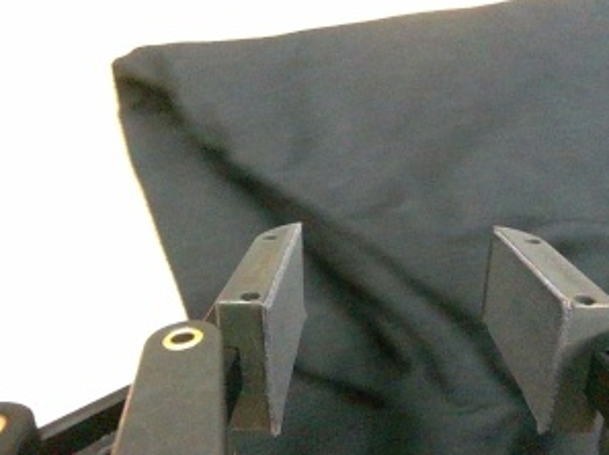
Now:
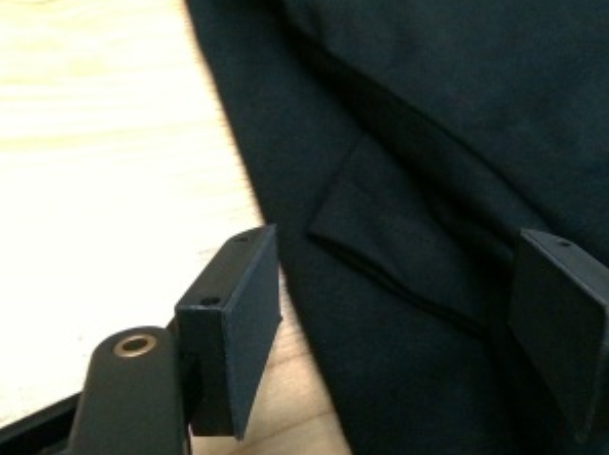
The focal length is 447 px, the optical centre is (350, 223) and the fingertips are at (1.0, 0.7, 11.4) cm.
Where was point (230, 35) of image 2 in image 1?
[155, 154]
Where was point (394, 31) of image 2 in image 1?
[294, 131]
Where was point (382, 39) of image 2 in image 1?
[282, 141]
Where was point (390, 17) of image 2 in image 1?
[290, 118]
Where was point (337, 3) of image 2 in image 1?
[240, 114]
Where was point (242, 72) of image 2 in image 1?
[167, 187]
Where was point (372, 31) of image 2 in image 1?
[272, 136]
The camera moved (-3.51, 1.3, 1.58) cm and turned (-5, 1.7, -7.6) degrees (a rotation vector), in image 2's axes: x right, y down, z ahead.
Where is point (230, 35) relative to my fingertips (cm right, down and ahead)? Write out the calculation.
Match in image 1: (155, 154)
Lens distortion: small
Without the rotation = (155, 154) rotated by (5, -1.7, 7.6) degrees = (149, 85)
Parallax in x = 149 − 230 = -81 px
Pixels from centre = 149 − 350 = -201 px
Depth = (focal length × move right − pixels from centre × move ahead) / parallax = (447 × (-3.51) − (-201) × 1.58) / (-81) = (-1568.97 − (-317.58)) / (-81) = -1251.39 / (-81) = 15.4 cm
Right of the camera = (x − centre x) × depth / focal length = (230 − 350) × 15.4 / 447 = -4.1 cm
Down from the camera = (y − centre y) × depth / focal length = (35 − 223) × 15.4 / 447 = -6.5 cm
Offset = (right, down, depth) − fingertips = (-4.1, -6.5, 15.4) − (1.0, 0.7, 11.4) = (-5.1, -7.2, 4.0) cm
Between the fingers? no
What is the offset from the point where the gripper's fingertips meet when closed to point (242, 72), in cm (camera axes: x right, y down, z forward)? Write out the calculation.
Match in image 1: (167, 187)
Lens distortion: small
Without the rotation = (167, 187) rotated by (5, -1.7, 7.6) degrees = (158, 121)
Parallax in x = 158 − 242 = -84 px
Pixels from centre = 158 − 350 = -192 px
Depth = (focal length × move right − pixels from centre × move ahead) / parallax = (447 × (-3.51) − (-192) × 1.58) / (-84) = (-1568.97 − (-303.36)) / (-84) = -1265.61 / (-84) = 15.1 cm
Right of the camera = (x − centre x) × depth / focal length = (242 − 350) × 15.1 / 447 = -3.6 cm
Down from the camera = (y − centre y) × depth / focal length = (72 − 223) × 15.1 / 447 = -5.1 cm
Offset = (right, down, depth) − fingertips = (-3.6, -5.1, 15.1) − (1.0, 0.7, 11.4) = (-4.6, -5.8, 3.7) cm
Between the fingers? no
